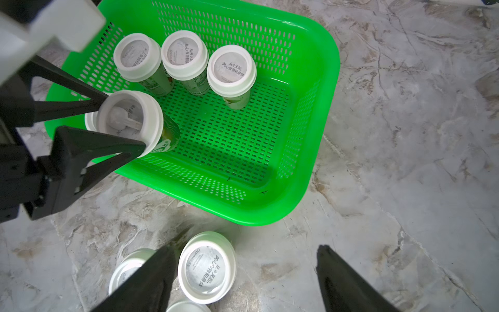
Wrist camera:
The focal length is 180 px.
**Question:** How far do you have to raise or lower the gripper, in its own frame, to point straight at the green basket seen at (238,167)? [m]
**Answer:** Down by 0.063 m.

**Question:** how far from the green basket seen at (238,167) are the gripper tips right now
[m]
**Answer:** 0.207 m.

